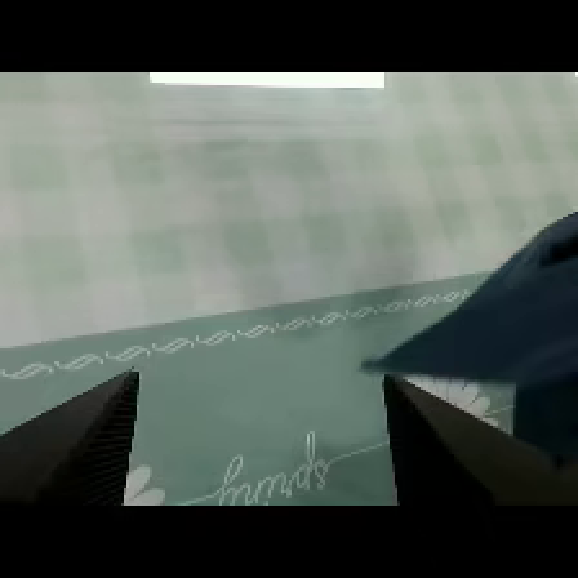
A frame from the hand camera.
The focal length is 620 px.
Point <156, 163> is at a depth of 511 millimeters.
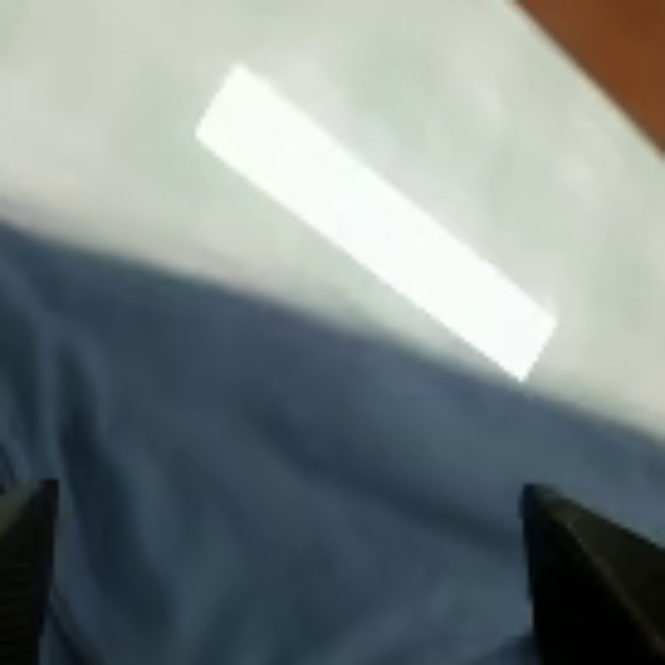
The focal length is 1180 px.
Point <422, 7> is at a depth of 470 millimeters.
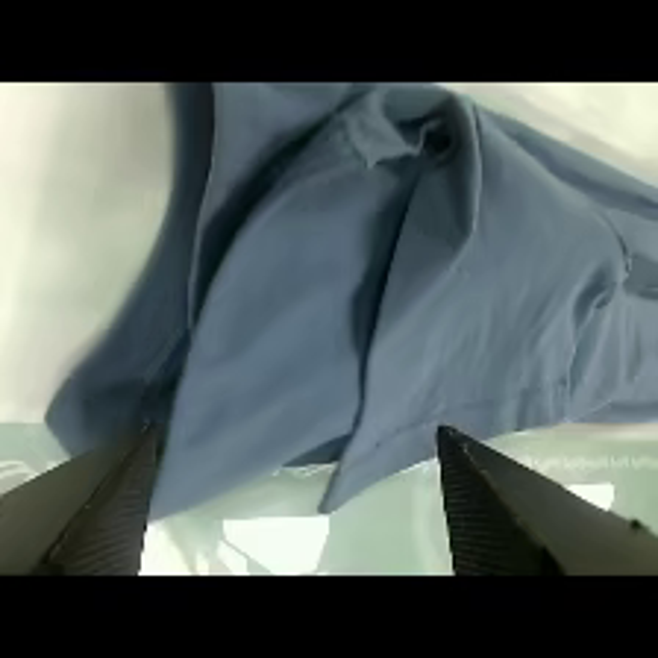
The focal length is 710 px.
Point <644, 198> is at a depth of 417 millimeters.
